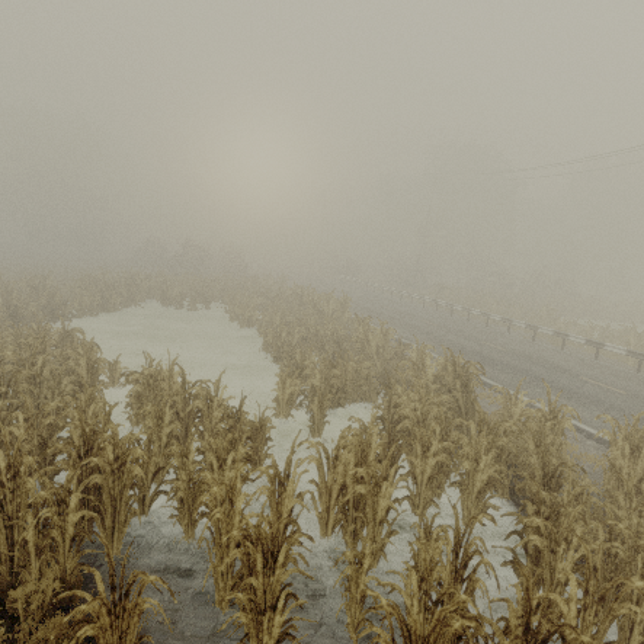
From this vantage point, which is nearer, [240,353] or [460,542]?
[460,542]

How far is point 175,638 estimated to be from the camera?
5192mm

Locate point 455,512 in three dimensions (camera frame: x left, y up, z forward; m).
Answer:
(-1.33, -1.89, 4.51)

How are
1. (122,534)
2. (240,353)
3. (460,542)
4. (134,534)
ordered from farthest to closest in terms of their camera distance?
(240,353) → (134,534) → (122,534) → (460,542)

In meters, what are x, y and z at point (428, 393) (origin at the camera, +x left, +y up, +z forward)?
(-2.46, -1.66, 10.58)

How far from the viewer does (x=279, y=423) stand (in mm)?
11884

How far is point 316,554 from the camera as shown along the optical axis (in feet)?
22.4

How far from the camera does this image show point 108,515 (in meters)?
6.30

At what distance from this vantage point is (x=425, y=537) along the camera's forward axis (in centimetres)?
595

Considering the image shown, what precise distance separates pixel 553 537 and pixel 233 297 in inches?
958

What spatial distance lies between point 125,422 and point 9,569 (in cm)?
618

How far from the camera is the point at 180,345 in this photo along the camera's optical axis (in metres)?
21.5

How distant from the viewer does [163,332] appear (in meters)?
24.1

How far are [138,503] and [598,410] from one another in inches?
464

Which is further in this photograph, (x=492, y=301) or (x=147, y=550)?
(x=492, y=301)

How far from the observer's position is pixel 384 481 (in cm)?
612

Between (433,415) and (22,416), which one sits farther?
(433,415)

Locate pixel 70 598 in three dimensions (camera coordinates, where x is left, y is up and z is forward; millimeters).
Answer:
(2969, -3286, 5561)

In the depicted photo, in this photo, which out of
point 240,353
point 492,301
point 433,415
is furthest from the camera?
point 492,301
